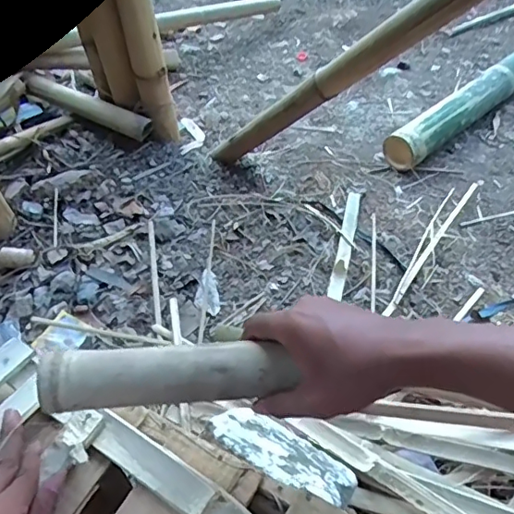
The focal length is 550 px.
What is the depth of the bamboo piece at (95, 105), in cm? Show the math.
Opposite edges: (25, 80), (149, 131)
Real size ≈ 34.4 cm
Size in the image = √((149 − 25)² + (131 − 80)²) = 134 px
Depth = focal length × real size ÷ size in the image = 550 × 34.4 ÷ 134 = 141.2 cm
